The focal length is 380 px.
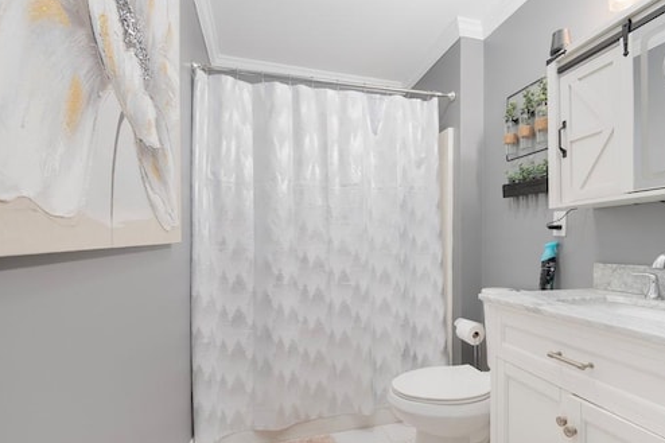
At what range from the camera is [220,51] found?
2.66m

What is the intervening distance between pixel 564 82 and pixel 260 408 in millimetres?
2123

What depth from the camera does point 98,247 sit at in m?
0.75

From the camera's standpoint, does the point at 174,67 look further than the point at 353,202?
No

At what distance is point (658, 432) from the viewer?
2.51 feet

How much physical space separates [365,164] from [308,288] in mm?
773

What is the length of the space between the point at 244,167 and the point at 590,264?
169cm

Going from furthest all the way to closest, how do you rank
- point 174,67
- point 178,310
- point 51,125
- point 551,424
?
1. point 178,310
2. point 174,67
3. point 551,424
4. point 51,125

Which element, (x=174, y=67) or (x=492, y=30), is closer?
(x=174, y=67)

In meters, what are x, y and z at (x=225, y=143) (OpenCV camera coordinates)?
(-0.55, -0.41, 2.05)

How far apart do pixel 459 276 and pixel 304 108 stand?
1.33 metres

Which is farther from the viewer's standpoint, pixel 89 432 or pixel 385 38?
pixel 385 38

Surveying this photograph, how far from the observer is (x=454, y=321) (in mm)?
2279

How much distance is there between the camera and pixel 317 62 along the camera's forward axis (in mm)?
2776

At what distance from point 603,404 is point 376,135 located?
171 centimetres

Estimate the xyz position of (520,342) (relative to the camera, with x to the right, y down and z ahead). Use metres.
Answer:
(0.61, 0.39, 1.19)

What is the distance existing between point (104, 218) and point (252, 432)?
5.81ft

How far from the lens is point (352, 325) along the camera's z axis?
2.17 m

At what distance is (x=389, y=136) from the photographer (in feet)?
7.41

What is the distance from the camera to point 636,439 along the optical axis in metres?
0.81

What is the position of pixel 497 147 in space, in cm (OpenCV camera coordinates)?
(94, -42, 210)

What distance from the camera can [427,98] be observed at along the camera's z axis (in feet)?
8.29

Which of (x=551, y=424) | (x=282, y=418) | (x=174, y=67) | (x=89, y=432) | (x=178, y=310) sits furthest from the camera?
(x=282, y=418)
